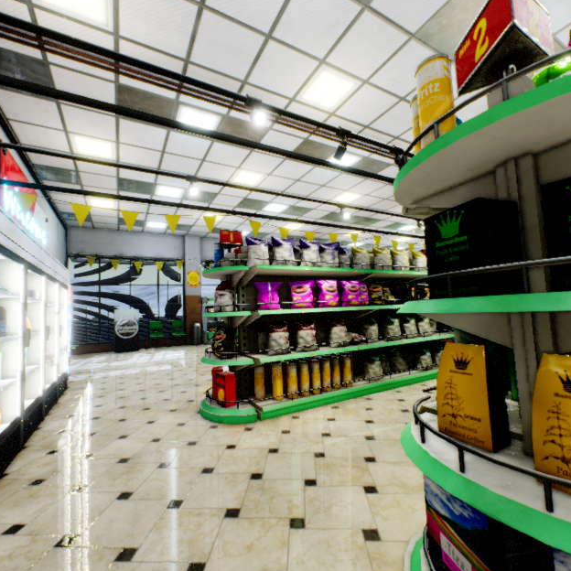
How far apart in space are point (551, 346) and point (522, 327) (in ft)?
0.34

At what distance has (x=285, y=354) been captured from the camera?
390 cm

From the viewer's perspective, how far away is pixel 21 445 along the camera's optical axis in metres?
3.01

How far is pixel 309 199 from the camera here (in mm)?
5393

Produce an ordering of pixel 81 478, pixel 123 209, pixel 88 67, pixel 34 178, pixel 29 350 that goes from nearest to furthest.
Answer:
pixel 81 478
pixel 29 350
pixel 88 67
pixel 34 178
pixel 123 209

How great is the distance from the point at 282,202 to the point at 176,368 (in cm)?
617

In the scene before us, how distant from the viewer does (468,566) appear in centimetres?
106

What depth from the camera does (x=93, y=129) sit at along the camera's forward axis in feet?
18.7

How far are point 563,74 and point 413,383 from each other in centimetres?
426

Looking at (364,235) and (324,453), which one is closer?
(324,453)

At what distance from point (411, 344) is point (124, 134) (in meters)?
7.05

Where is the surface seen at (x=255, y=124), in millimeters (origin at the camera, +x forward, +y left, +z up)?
(5799, 588, 3167)

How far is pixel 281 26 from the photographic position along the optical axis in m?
3.84

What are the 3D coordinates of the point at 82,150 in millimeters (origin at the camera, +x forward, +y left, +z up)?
(6390, 4425, 2946)

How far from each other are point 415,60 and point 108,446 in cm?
651

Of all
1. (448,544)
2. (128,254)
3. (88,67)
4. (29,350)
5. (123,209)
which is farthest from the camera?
(128,254)

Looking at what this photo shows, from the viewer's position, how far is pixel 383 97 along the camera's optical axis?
205 inches

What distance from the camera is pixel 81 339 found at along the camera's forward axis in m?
11.2

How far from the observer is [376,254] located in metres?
5.05

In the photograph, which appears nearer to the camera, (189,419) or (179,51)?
(189,419)

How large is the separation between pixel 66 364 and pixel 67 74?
4947 millimetres

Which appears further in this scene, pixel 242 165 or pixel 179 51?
pixel 242 165

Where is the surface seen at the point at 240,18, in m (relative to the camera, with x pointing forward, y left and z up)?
(3.71, 0.57, 3.35)
